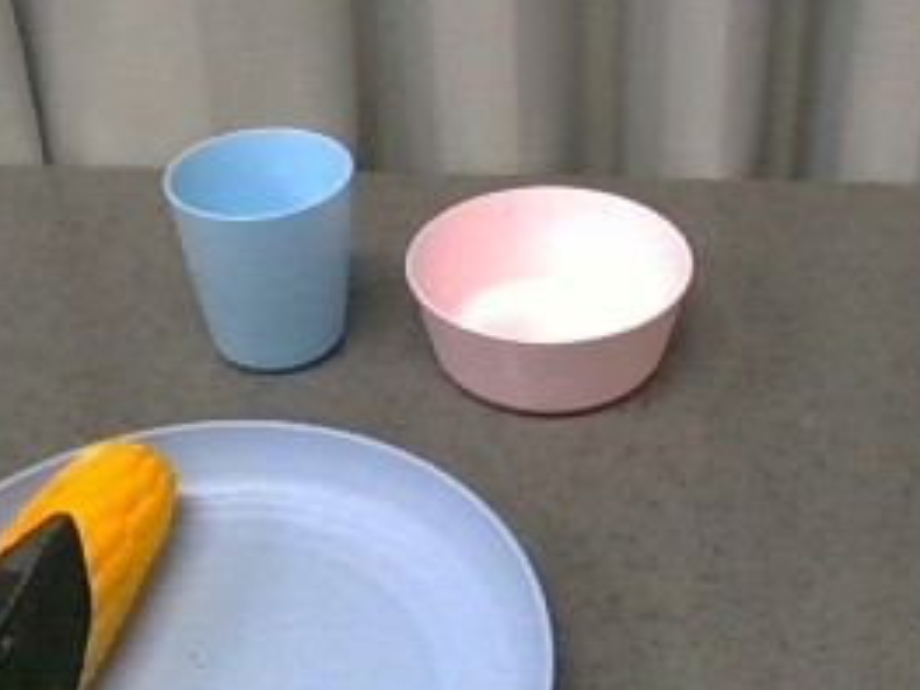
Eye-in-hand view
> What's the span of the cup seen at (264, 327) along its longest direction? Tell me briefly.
Probably 104 mm.
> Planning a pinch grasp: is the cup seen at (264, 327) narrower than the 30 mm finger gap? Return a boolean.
False
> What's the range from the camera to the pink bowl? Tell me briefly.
Around 635 mm.
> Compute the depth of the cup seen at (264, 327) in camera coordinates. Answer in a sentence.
It's roughly 577 mm from the lens.
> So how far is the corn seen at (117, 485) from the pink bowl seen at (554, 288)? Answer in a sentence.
That's roughly 234 mm.
